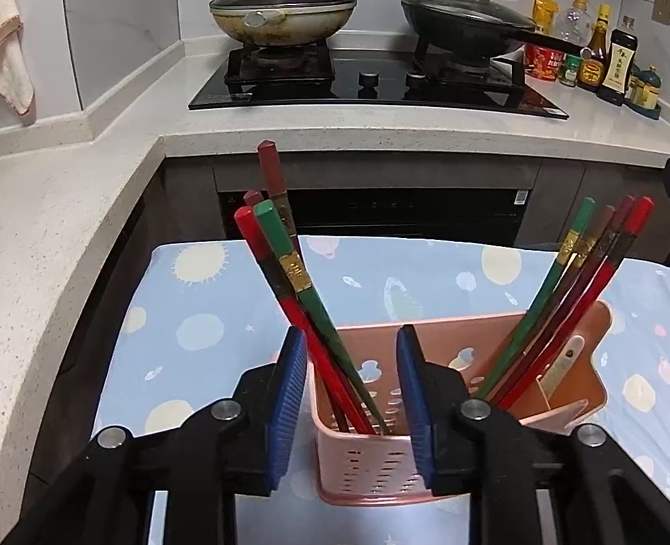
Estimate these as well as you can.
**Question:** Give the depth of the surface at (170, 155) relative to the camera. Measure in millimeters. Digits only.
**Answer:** 568

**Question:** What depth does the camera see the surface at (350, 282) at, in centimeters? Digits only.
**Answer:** 40.5

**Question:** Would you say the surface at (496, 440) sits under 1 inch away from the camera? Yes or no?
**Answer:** no

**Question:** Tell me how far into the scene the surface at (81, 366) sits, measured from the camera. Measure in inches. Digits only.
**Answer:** 12.8

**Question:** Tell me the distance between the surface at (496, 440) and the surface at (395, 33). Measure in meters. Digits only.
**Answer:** 1.143

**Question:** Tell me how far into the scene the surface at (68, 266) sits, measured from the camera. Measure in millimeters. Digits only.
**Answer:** 332

